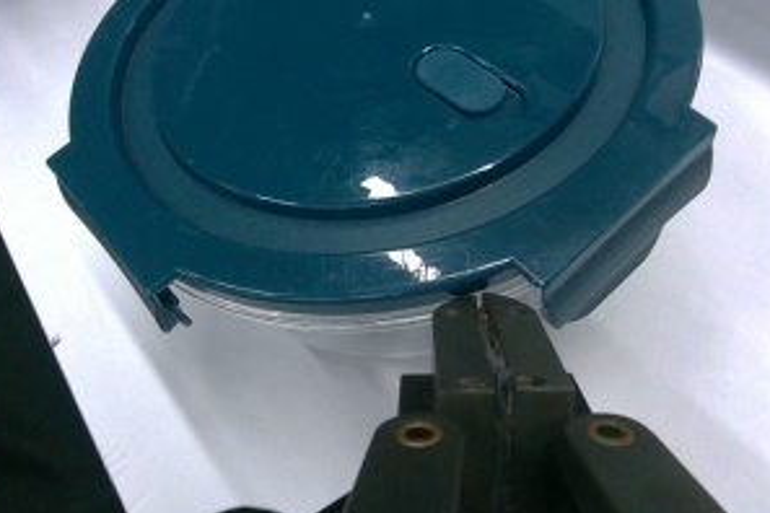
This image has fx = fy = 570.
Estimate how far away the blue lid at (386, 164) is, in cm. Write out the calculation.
Actual size ≈ 14.1 cm
Opposite edges: (53, 164), (709, 164)
Size in pixels = 709 − 53 = 656 px
Distance = focal length × actual size / size in pixels = 570 × 14.1 / 656 = 12.3 cm
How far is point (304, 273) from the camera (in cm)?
9.9
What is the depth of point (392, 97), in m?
0.12
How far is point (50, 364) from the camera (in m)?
0.28
